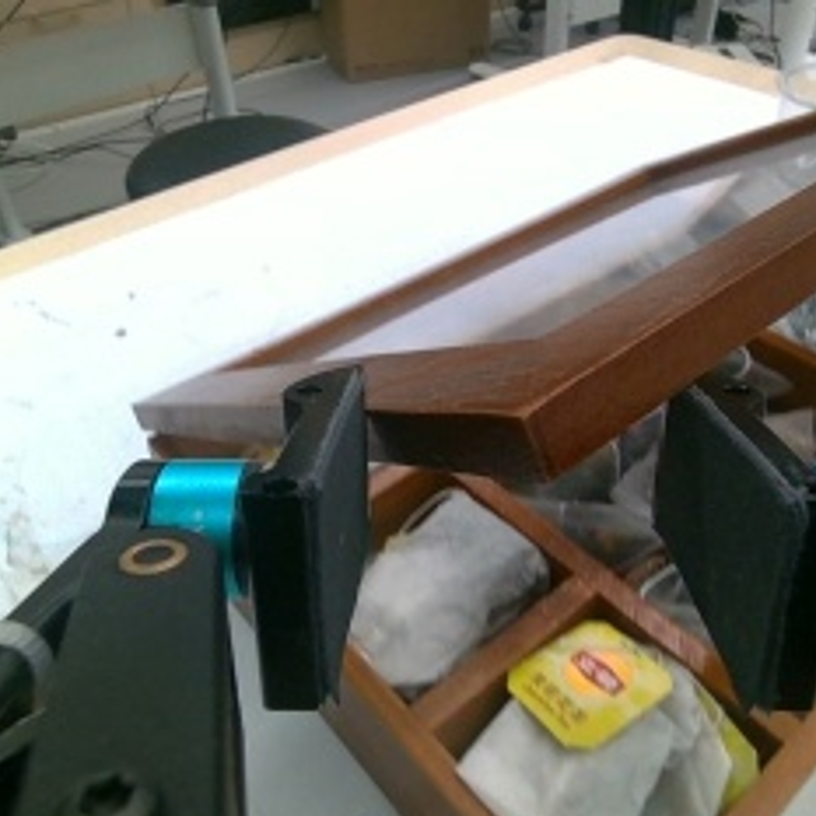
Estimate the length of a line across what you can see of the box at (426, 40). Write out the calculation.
Actual span ≈ 55.5 cm
Edges: (327, 40), (488, 40)
Span in the image = 488 − 327 = 161 px
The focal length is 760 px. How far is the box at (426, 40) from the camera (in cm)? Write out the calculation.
Distance = focal length × actual span / span in the image = 760 × 55.5 / 161 = 262.0 cm
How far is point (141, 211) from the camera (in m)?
0.508
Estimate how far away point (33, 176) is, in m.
2.077
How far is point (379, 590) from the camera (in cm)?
19.9
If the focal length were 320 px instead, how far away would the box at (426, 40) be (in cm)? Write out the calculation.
Distance = focal length × actual span / span in the image = 320 × 55.5 / 161 = 110.3 cm
